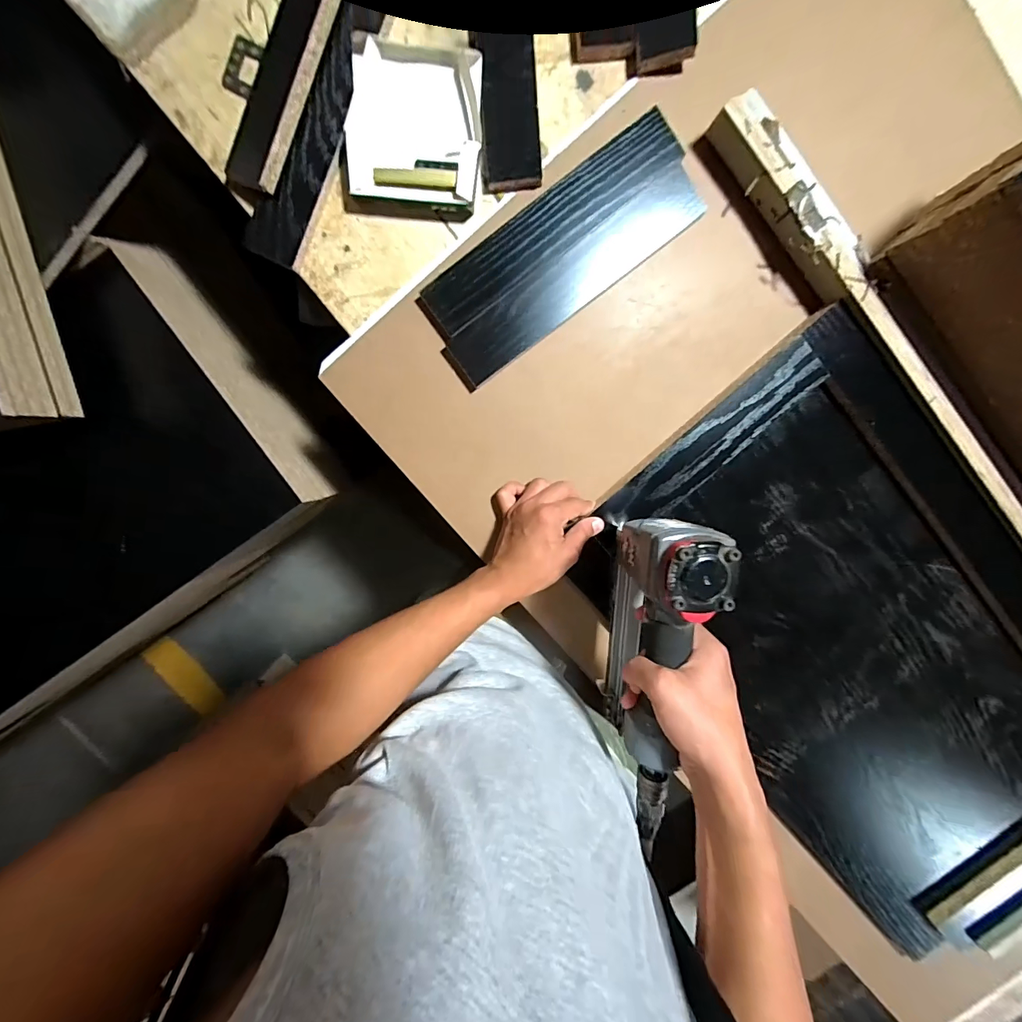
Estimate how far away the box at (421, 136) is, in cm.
43.0
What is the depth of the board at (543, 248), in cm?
45.6
